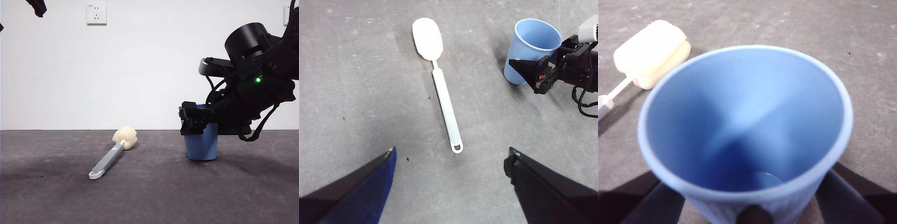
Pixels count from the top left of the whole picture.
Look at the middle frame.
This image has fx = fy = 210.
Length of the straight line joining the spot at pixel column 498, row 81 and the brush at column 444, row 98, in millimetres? 137 millimetres
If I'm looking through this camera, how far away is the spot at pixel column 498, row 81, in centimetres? 44.9 centimetres
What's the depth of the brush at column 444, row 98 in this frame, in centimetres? 38.1 centimetres
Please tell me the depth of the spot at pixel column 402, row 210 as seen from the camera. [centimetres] 29.7 centimetres
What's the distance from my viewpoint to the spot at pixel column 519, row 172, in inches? 4.5 inches
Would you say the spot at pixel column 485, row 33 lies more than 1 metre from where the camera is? nope
